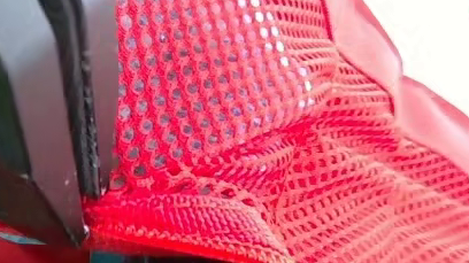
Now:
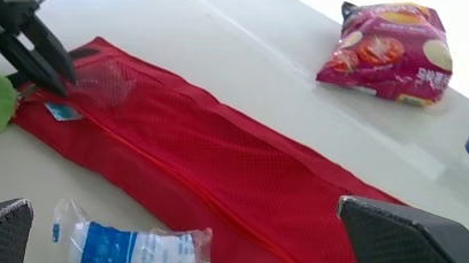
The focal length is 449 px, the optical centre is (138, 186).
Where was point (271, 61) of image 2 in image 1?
out of view
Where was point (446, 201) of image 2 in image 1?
out of view
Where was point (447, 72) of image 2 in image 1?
out of view
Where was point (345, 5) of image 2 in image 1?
out of view
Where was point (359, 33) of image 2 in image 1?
out of view
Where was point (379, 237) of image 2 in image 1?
on the gripper
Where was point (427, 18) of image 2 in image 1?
out of view
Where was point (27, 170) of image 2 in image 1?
out of view
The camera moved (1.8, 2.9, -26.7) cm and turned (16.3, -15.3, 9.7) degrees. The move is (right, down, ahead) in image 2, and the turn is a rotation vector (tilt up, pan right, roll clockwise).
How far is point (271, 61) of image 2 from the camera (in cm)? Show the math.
Same point in image 1: out of view, so can't triangulate
Depth ≈ 59.3 cm
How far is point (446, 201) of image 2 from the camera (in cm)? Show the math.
Same point in image 1: out of view, so can't triangulate
Depth ≈ 41.5 cm
